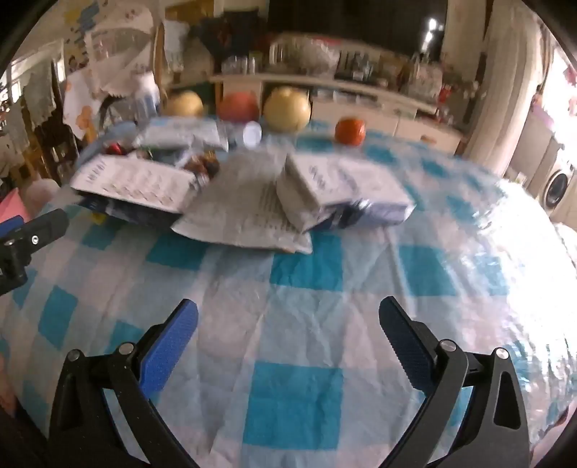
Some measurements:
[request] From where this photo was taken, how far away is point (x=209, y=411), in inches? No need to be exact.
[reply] 4 inches, roughly.
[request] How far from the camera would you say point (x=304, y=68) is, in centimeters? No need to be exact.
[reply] 101 centimeters or so.
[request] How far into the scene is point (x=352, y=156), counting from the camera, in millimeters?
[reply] Roughly 304 millimeters from the viewpoint.
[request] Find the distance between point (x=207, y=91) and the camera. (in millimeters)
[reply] Estimated at 1141 millimeters.
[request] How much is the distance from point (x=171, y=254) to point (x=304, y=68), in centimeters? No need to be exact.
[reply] That's roughly 132 centimeters.
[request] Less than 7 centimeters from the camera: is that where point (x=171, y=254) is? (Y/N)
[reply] N
